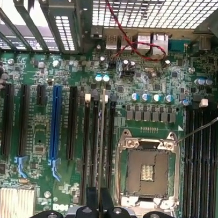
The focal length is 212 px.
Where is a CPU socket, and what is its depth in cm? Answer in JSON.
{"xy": [146, 171], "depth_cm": 25.8}
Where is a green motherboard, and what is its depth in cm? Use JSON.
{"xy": [38, 138], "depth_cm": 26.8}
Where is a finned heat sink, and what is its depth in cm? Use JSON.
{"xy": [15, 204], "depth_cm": 25.6}
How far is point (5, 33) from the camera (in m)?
0.220
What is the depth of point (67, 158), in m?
0.255
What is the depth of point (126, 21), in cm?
22.0
